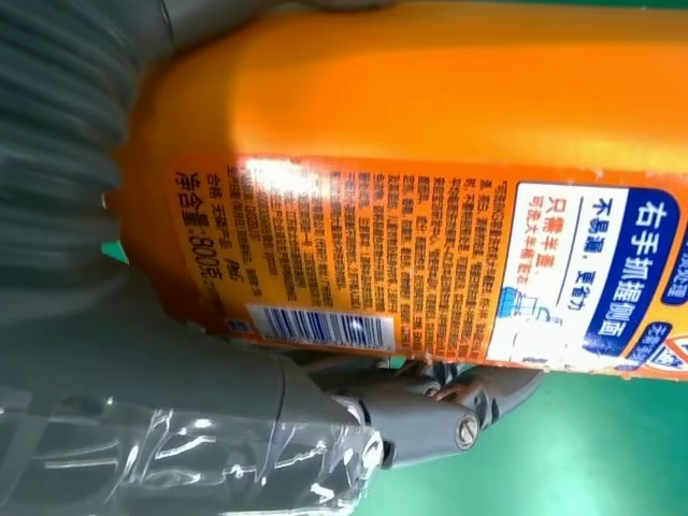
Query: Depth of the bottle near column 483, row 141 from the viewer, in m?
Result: Around 0.078 m.
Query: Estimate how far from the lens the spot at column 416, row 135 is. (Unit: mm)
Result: Around 79 mm.
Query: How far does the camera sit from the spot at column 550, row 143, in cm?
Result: Around 7.6 cm.
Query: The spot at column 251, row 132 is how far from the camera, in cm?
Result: Around 8.4 cm.
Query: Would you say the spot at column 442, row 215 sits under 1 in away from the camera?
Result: No.
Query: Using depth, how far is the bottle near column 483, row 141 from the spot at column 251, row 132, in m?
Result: Around 0.041 m.
